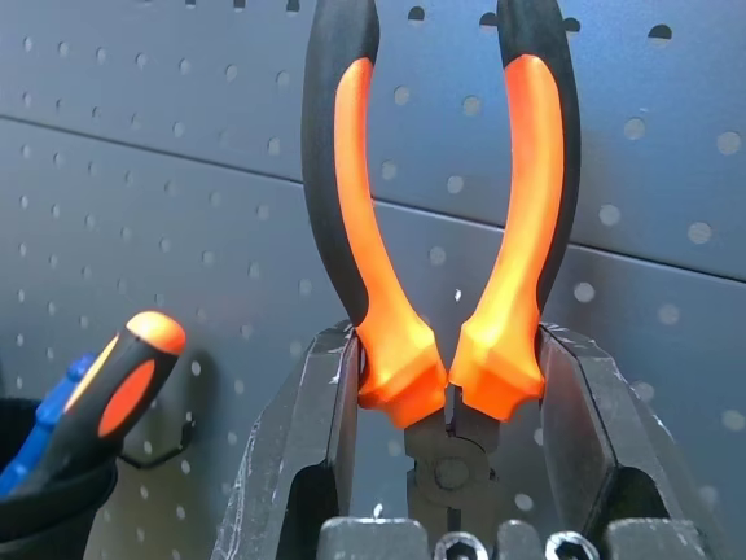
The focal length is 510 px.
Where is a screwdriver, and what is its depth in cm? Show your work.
Location: (127, 375)
Edges: (73, 394), (128, 430)
Size in pixels = sqrt((128 - 73)^2 + (430 - 394)^2) = 66 px
True size ≈ 2.4 cm
Depth = focal length * true size / size in pixels = 510 * 2.4 / 66 = 18.5 cm
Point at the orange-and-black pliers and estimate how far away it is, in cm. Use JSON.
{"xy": [494, 375], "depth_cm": 12.3}
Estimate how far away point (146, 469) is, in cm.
24.4
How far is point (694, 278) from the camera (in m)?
0.146
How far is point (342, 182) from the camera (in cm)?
11.0
